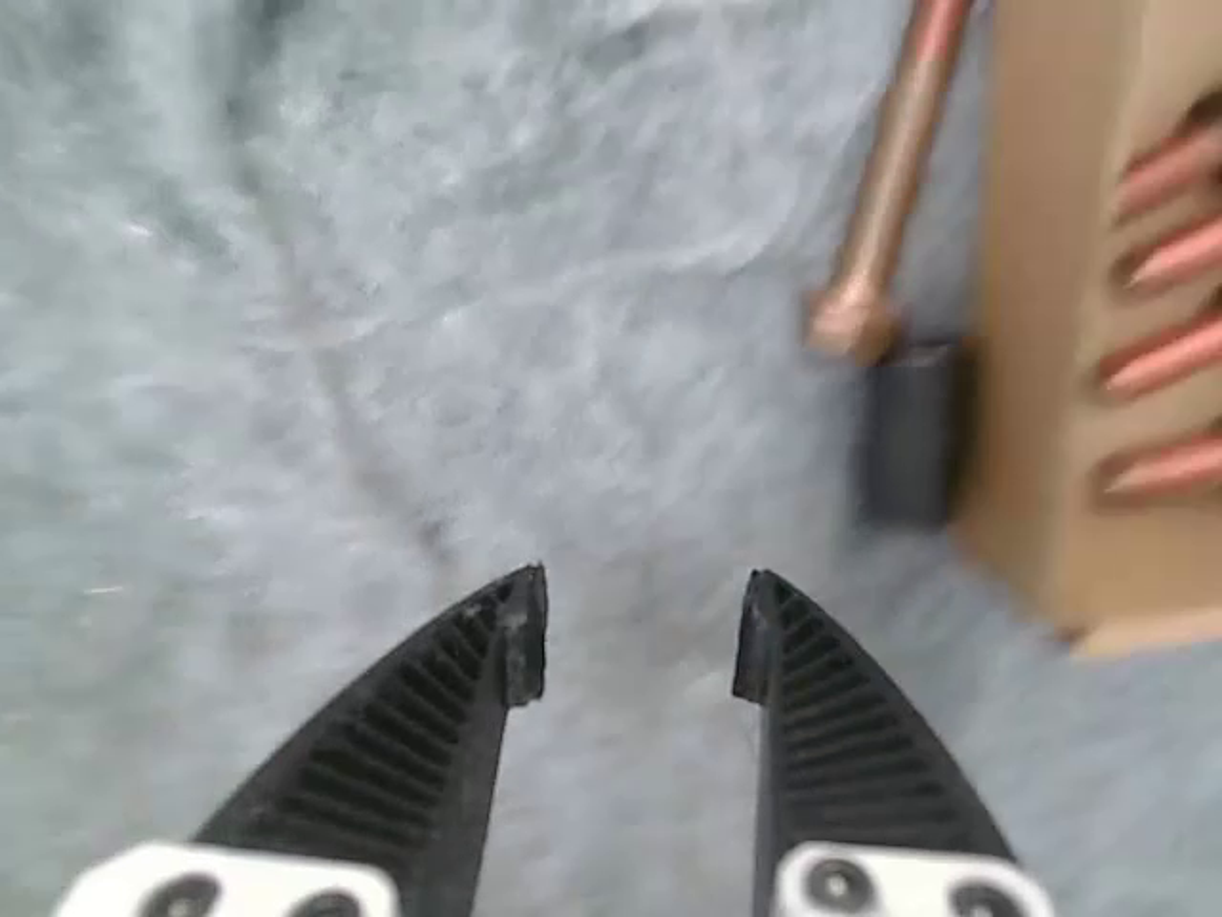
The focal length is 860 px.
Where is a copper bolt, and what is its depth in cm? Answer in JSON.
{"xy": [1186, 348], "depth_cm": 17.2}
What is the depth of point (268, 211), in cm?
14.4
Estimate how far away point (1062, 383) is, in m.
0.16
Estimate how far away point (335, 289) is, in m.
0.15
